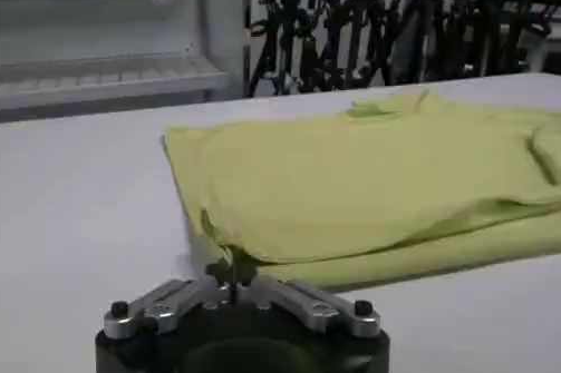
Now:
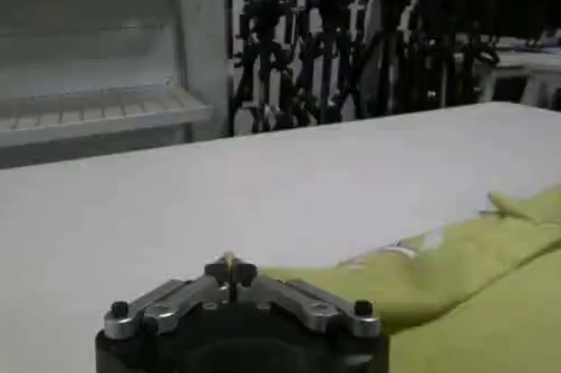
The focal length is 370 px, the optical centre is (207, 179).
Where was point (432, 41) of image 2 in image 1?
[476, 10]
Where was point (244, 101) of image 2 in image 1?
[266, 72]
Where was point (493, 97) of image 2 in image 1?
[540, 71]
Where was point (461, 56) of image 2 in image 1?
[507, 27]
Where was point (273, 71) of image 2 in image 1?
[296, 39]
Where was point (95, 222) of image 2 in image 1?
[86, 172]
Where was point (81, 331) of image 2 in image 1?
[52, 265]
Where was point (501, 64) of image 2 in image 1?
[552, 36]
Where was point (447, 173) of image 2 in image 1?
[457, 141]
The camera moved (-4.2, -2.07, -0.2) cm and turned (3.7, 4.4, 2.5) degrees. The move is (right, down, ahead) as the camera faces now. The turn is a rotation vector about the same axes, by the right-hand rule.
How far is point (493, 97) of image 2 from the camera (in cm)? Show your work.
Same point in image 1: (540, 71)
Lens distortion: small
With the camera's turn undone = (540, 71) rotated by (-3.7, -4.4, -2.5) degrees = (483, 90)
Parallax in x = 483 - 493 = -10 px
Pixels from centre = 483 - 207 = 276 px
Depth = (focal length * move right - pixels from centre * move ahead) / parallax = (370 * (-4.2) - 276 * (-0.2)) / (-10) = (-1554 - (-55.2)) / (-10) = -1498.8 / (-10) = 149.9 cm
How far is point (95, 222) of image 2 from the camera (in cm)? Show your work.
Same point in image 1: (86, 172)
Lens distortion: small
With the camera's turn undone = (86, 172) rotated by (-3.7, -4.4, -2.5) degrees = (54, 202)
Parallax in x = 54 - 95 = -41 px
Pixels from centre = 54 - 207 = -153 px
Depth = (focal length * move right - pixels from centre * move ahead) / parallax = (370 * (-4.2) - (-153) * (-0.2)) / (-41) = (-1554 - 30.6) / (-41) = -1584.6 / (-41) = 38.6 cm
